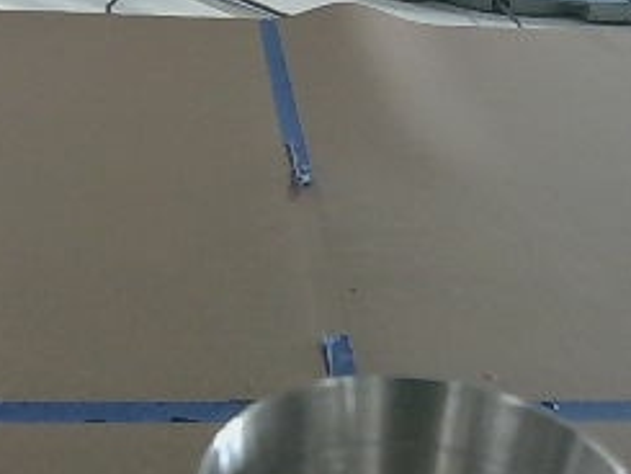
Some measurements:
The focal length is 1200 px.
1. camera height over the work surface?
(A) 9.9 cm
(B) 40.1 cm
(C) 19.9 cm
C
